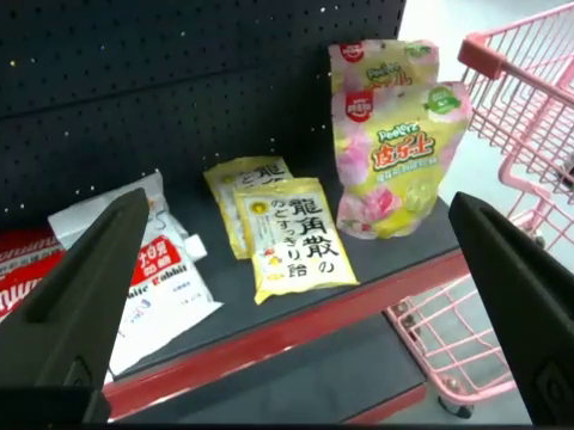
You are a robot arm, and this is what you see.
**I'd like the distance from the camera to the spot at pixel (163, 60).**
502 mm

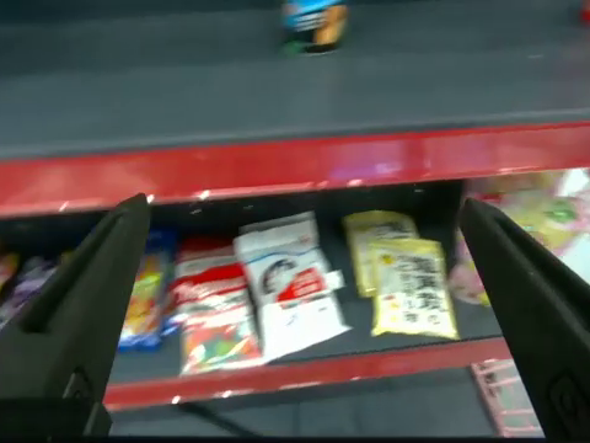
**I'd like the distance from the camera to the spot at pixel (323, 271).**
682 mm

